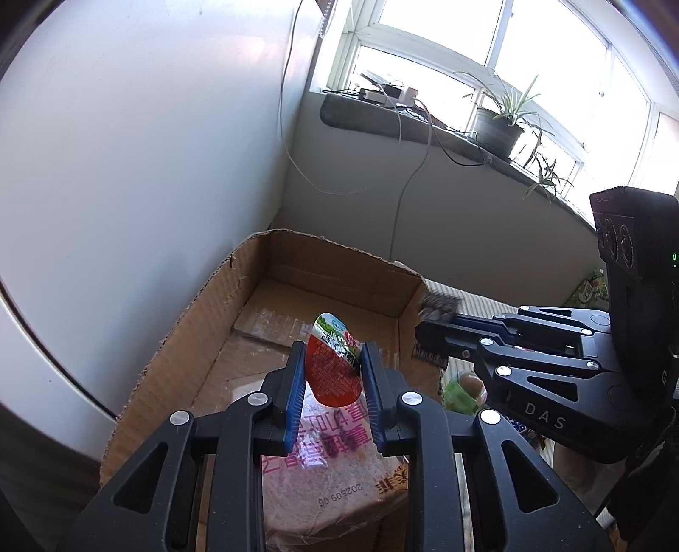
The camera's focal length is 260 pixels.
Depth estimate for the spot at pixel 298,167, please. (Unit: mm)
586 millimeters
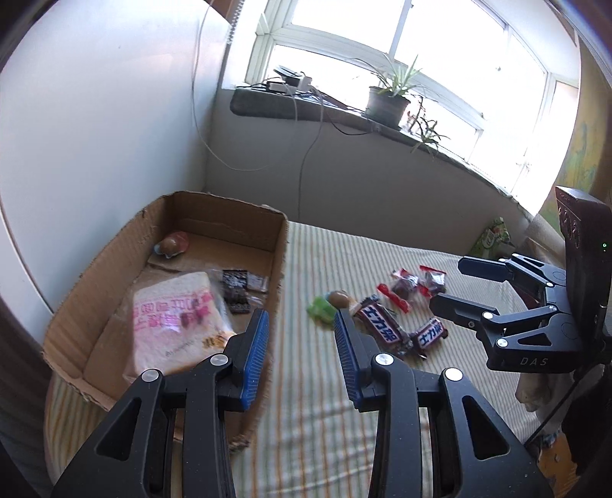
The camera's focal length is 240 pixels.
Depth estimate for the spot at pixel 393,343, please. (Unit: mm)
230 millimeters
